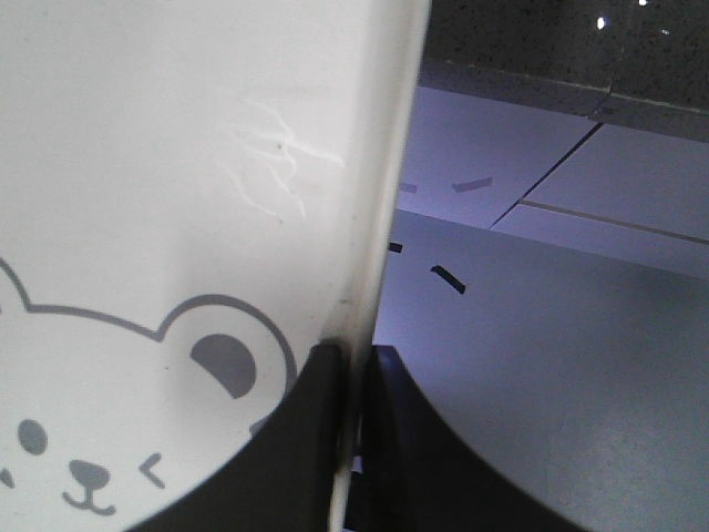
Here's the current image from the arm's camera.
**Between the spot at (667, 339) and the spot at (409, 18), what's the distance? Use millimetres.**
1181 mm

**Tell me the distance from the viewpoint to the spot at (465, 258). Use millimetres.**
1150 mm

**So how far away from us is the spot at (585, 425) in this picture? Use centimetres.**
111.5 cm

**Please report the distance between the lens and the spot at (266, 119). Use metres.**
0.149 m

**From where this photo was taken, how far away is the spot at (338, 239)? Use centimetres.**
14.7 cm

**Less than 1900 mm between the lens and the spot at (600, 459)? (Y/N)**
Y

